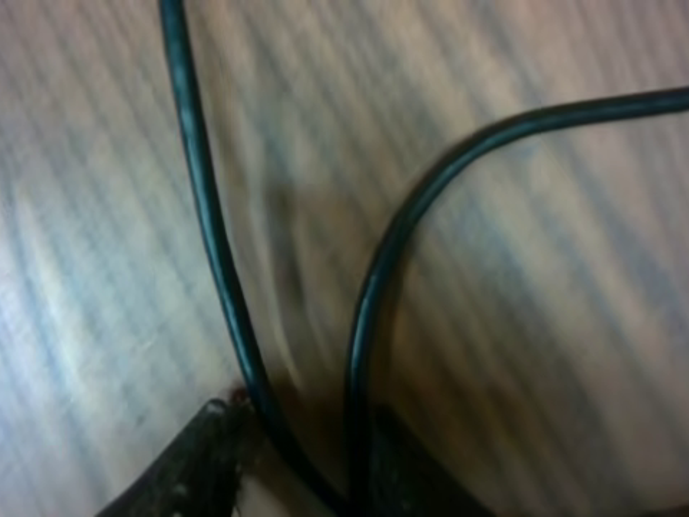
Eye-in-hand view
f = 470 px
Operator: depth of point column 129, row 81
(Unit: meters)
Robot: 0.093 m
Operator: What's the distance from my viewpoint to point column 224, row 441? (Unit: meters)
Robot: 0.082 m
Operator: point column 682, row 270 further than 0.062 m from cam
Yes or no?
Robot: yes
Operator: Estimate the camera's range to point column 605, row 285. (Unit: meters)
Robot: 0.099 m
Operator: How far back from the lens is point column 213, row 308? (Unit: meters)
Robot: 0.097 m
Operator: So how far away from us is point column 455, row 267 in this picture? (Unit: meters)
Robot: 0.098 m
